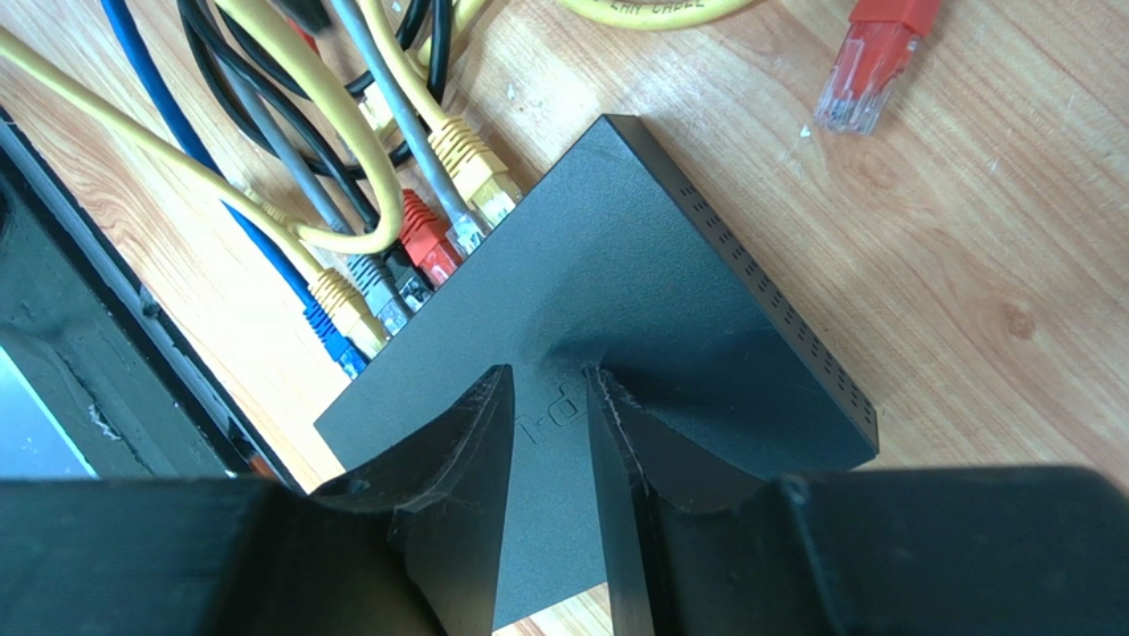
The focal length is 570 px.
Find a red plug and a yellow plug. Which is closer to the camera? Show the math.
Red plug: pixel (892, 43), depth ≈ 11.4 cm
Yellow plug: pixel (476, 168), depth ≈ 16.0 cm
Comparison: 11.4 < 16.0
Answer: red plug
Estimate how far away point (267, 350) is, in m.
0.255
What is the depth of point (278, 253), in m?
0.211
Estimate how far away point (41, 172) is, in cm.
31.1
